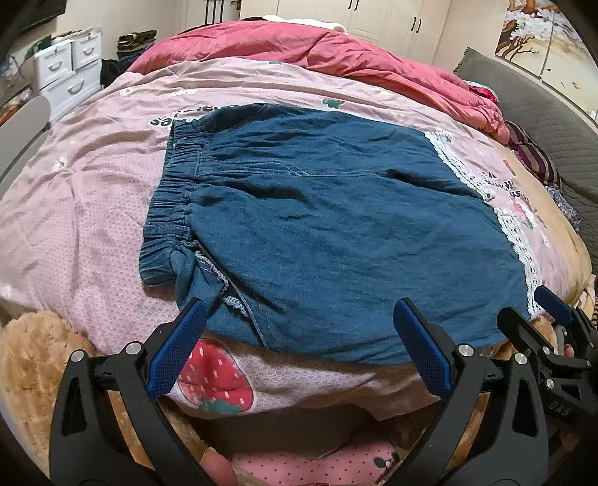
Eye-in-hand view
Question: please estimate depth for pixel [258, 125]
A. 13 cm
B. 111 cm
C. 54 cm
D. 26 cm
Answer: D.

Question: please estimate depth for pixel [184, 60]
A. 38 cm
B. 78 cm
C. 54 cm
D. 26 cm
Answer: C.

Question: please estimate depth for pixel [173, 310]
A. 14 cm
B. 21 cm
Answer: A.

